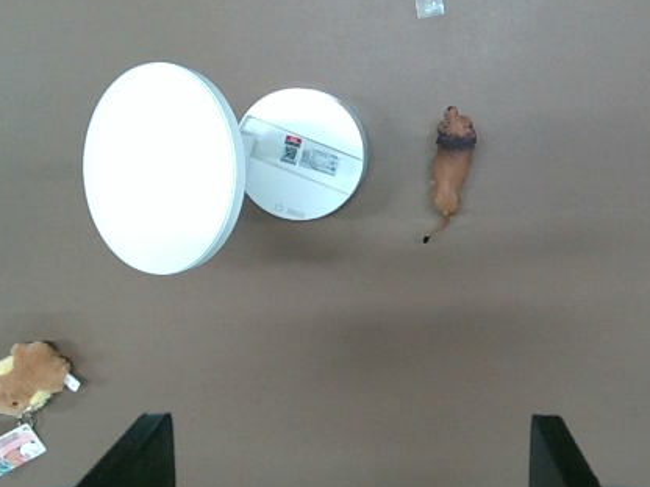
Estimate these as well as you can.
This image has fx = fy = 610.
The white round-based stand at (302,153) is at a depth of 54.1 centimeters.
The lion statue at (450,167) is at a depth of 49.3 centimeters.
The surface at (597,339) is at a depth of 56.0 centimeters.
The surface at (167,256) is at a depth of 34.3 centimeters.
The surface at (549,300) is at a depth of 56.0 centimeters.
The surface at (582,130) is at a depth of 52.0 centimeters.
